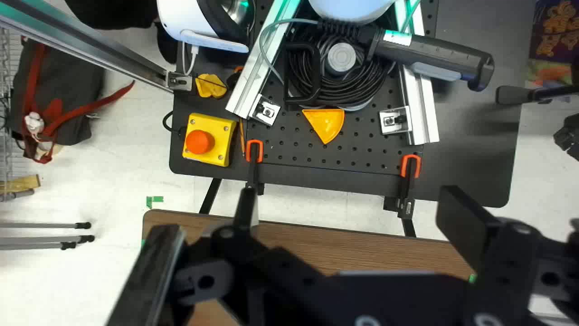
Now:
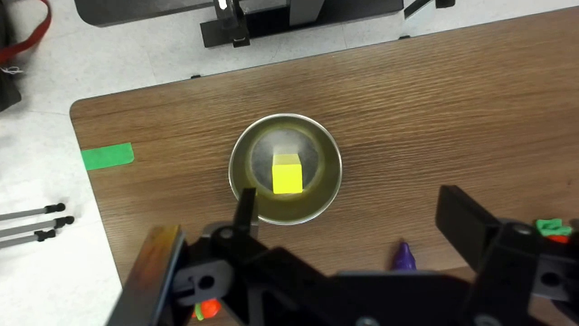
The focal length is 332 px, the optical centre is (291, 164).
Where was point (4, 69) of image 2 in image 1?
[87, 115]
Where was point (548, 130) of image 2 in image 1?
hidden
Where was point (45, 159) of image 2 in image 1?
[90, 184]
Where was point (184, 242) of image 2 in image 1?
on the gripper
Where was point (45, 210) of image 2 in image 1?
[75, 226]
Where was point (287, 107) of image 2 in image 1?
hidden
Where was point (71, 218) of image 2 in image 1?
[92, 237]
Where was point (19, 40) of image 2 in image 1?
[105, 94]
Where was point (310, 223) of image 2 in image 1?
out of view
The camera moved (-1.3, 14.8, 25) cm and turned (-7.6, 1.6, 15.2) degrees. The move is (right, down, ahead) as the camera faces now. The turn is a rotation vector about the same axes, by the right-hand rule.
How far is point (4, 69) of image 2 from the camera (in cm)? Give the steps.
In image 1: (87, 115)
Lens distortion: small
With the camera's turn undone = (87, 115) rotated by (7.6, -1.6, -15.2) degrees = (58, 127)
Shift in y = 127 - 69 = 58 px
Pixels from centre = 127 - 164 = -37 px
Depth = (focal length × move down - pixels from centre × move ahead) / shift = (332 × 14.8 - (-37) × 25) / 58 = (4913.6 - (-925)) / 58 = 5838.6 / 58 = 100.7 cm
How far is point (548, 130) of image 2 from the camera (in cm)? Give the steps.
In image 1: hidden, so can't triangulate
Depth by eye ≈ 38.5 cm
